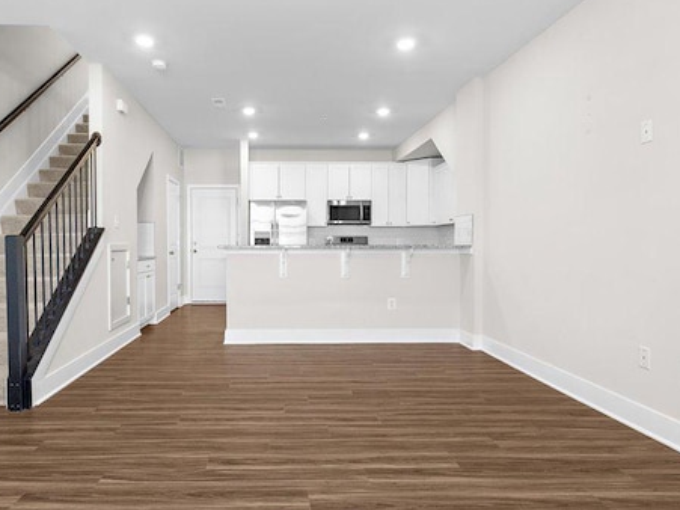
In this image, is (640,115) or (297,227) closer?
(640,115)

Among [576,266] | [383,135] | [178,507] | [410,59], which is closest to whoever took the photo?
[178,507]

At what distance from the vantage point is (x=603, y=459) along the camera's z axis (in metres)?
2.54

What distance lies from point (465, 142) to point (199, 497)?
4.45m

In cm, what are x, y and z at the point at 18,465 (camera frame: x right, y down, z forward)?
(-154, 101, 218)

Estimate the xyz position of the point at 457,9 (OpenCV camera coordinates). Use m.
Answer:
(0.82, -1.74, 3.57)

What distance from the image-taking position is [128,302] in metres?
5.15

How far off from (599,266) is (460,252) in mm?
2193

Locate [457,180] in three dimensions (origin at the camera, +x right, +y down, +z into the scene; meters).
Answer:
(1.28, -0.82, 5.53)

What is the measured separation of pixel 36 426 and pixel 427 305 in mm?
3993

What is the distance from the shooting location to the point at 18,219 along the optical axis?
14.4 ft

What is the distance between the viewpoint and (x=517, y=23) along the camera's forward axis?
3.84m

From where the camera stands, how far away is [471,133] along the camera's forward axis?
17.1ft

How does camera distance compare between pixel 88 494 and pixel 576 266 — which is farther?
pixel 576 266

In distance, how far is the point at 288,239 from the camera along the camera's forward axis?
783cm

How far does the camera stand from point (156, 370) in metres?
4.02

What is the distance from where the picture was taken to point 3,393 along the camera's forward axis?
3.01 m

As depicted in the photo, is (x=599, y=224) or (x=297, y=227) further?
(x=297, y=227)

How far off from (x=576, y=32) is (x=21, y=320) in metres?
4.26

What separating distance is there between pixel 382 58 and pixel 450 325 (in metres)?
2.92

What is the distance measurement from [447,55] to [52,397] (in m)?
4.23

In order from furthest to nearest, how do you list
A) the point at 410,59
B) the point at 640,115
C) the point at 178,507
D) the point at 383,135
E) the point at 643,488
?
the point at 383,135 → the point at 410,59 → the point at 640,115 → the point at 643,488 → the point at 178,507

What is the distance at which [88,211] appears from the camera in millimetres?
4184
